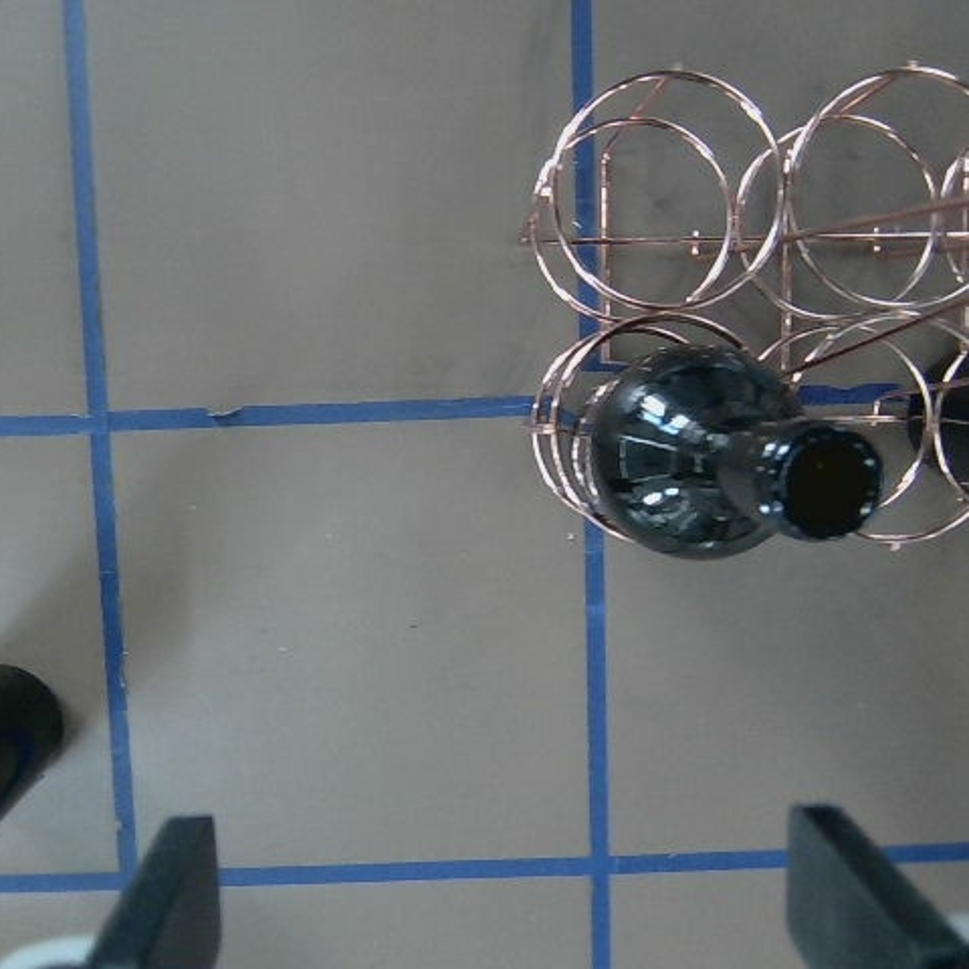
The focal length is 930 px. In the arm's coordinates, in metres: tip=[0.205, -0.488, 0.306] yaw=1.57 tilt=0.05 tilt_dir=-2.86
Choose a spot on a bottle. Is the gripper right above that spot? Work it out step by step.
Bottle: at (766, 463)
Going straight down, the gripper lands at: (462, 574)
Gap right in the picture ≈ 0.066 m
Gap up in the picture ≈ 0.060 m
Picture right, in the arm's axes = (cos(yaw), sin(yaw)) = (cos(1.57), sin(1.57)) = (0.001, 1.000)
Picture up, in the arm's axes = (-sin(yaw), cos(yaw)) = (-1.000, 0.001)
Move = gap right × picture right + gap up × picture up = 0.066 × (0.001, 1.000) + 0.060 × (-1.000, 0.001) = (-0.060, 0.066) m
New position = tip + move = (0.205, -0.488) + (-0.060, 0.066) = (0.145, -0.422) m
Distance to move = √((-0.060)² + 0.066²) = 0.089 m
Lined up (within 0.02 m)? 0.089 ≥ 0.02, so no
